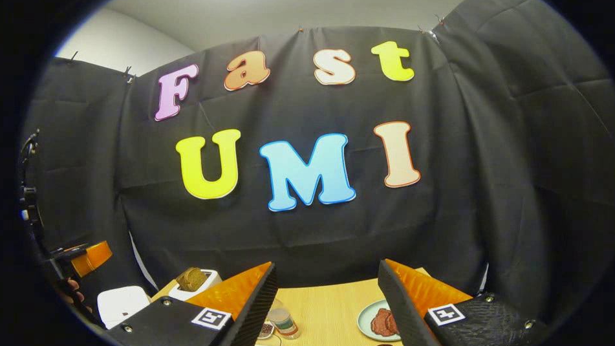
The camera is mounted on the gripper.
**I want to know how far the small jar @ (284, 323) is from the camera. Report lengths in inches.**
15.1 in from the camera.

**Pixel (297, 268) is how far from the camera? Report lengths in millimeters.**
It's roughly 790 mm from the lens.

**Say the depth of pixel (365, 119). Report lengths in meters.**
I'd estimate 0.816 m.

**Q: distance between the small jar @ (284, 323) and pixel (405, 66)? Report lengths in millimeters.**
About 1249 mm.

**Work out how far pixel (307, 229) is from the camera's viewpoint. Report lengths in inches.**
Maybe 31.4 in.

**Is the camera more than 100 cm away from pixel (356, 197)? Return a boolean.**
False

